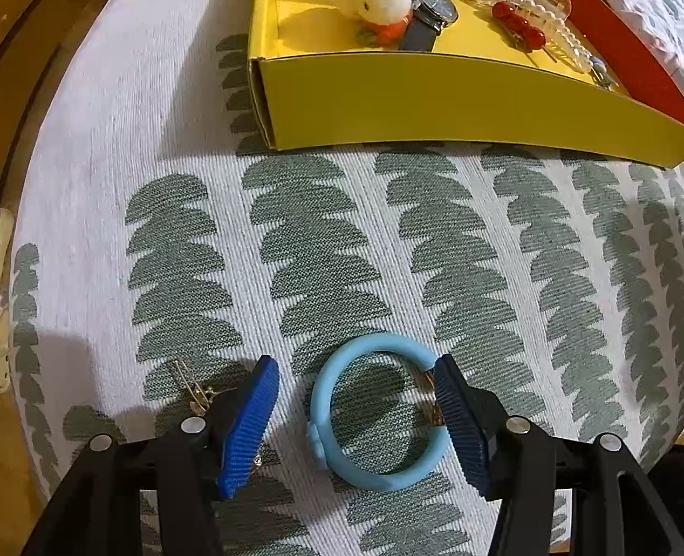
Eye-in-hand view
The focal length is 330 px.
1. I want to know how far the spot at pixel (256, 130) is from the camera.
15.0 cm
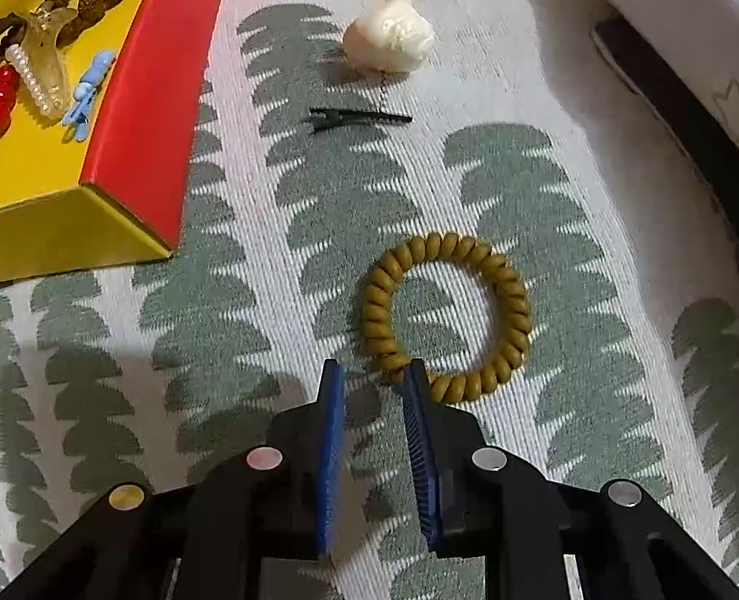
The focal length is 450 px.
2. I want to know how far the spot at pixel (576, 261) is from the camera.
15.9 cm
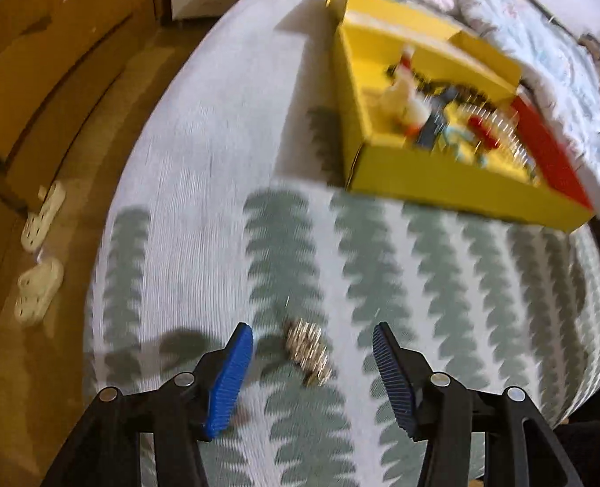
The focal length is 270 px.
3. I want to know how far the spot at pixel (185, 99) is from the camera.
25.1 cm
